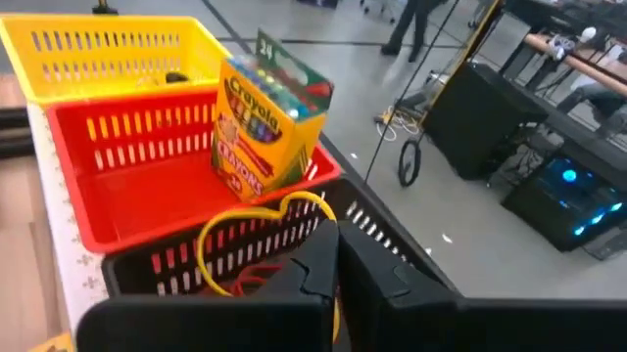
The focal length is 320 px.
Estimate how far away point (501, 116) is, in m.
1.912
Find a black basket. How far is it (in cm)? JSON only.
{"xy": [197, 258], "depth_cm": 17.3}
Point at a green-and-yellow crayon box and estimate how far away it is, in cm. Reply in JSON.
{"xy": [266, 117], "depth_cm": 18.9}
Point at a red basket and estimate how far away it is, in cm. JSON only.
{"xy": [128, 197], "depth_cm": 22.4}
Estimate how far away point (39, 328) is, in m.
0.268
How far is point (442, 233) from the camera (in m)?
1.735
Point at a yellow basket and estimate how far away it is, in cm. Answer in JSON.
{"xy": [59, 59], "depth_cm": 26.3}
